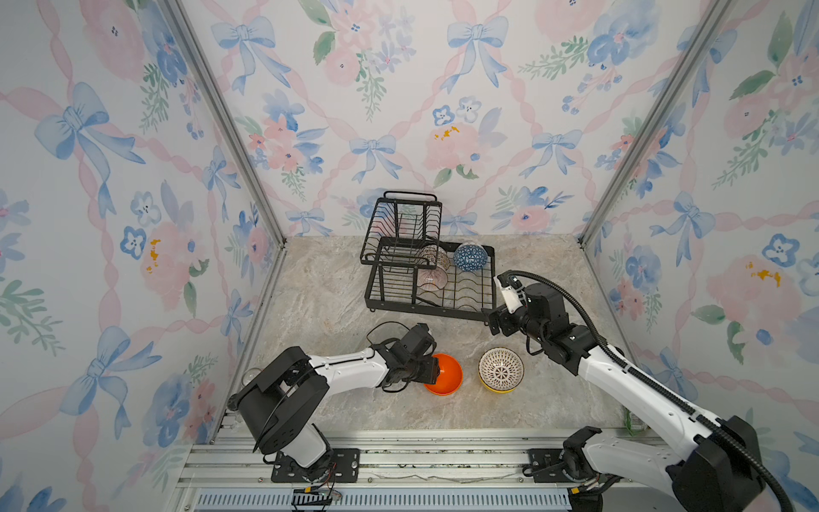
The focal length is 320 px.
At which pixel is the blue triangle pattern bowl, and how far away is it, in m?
(469, 257), 1.133 m
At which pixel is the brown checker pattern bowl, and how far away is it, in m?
(439, 259), 1.114 m
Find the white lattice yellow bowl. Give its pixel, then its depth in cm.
(500, 369), 86.8 cm
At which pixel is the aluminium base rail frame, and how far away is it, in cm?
(489, 472), 75.0 cm
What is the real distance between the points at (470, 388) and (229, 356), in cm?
70.1
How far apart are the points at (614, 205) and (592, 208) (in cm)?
7.2
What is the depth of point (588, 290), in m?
1.087
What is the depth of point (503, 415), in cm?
83.2
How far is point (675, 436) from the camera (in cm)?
43.3
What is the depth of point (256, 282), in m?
1.095
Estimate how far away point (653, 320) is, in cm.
92.2
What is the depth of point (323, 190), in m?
1.098
